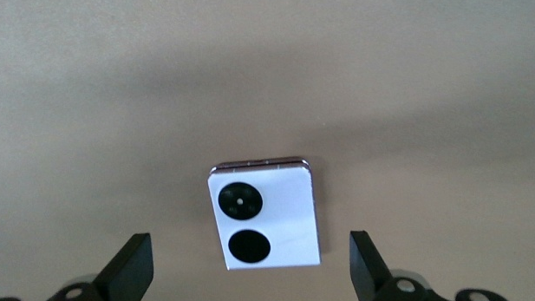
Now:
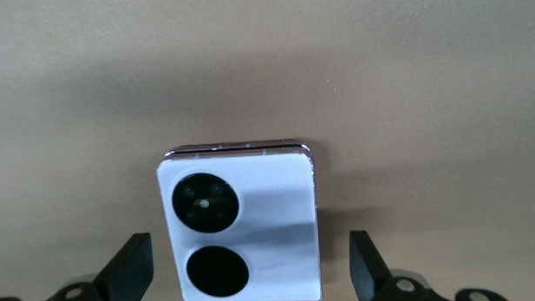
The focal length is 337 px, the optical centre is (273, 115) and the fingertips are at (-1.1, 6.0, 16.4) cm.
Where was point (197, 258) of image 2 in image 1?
[235, 237]
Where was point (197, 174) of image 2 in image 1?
[234, 183]
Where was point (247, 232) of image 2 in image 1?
[269, 220]
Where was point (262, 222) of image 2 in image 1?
[278, 213]
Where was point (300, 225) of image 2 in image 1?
[304, 215]
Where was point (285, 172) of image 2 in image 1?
[292, 180]
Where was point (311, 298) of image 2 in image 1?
[313, 263]
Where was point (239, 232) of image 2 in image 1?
[263, 219]
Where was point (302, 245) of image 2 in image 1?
[305, 227]
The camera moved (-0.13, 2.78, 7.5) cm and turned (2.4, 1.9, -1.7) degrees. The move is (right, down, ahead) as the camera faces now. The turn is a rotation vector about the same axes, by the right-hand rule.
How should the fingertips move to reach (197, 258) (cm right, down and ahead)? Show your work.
In image 1: (235, 237)
Lens distortion: small
Without the rotation = (235, 237) rotated by (-2.4, -1.9, 1.7) degrees = (219, 252)
Parallax in x = 219 - 197 = 22 px
Pixels from centre = 219 - 273 = -54 px
Depth = (focal length * move right - pixels from centre * move ahead) / parallax = (337 * (-0.13) - (-54) * 7.5) / 22 = (-43.81 - (-405)) / 22 = 361.19 / 22 = 16.4 cm
Right of the camera = (x - centre x) * depth / focal length = (197 - 273) * 16.4 / 337 = -3.7 cm
Down from the camera = (y - centre y) * depth / focal length = (258 - 115) * 16.4 / 337 = 7.0 cm
Offset = (right, down, depth) - fingertips = (-3.7, 7.0, 16.4) - (-1.1, 6.0, 16.4) = (-2.6, 1.0, 0.0) cm
Would the fingertips close on that exact spot? maybe
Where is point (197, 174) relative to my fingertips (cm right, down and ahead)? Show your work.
In image 1: (234, 183)
Lens distortion: small
Without the rotation = (234, 183) rotated by (-2.4, -1.9, 1.7) degrees = (220, 197)
Parallax in x = 220 - 197 = 23 px
Pixels from centre = 220 - 273 = -53 px
Depth = (focal length * move right - pixels from centre * move ahead) / parallax = (337 * (-0.13) - (-53) * 7.5) / 23 = (-43.81 - (-397.5)) / 23 = 353.69 / 23 = 15.4 cm
Right of the camera = (x - centre x) * depth / focal length = (197 - 273) * 15.4 / 337 = -3.5 cm
Down from the camera = (y - centre y) * depth / focal length = (174 - 115) * 15.4 / 337 = 2.7 cm
Offset = (right, down, depth) - fingertips = (-3.5, 2.7, 15.4) - (-1.1, 6.0, 16.4) = (-2.4, -3.3, -1.0) cm
Would the fingertips close on that exact spot? no
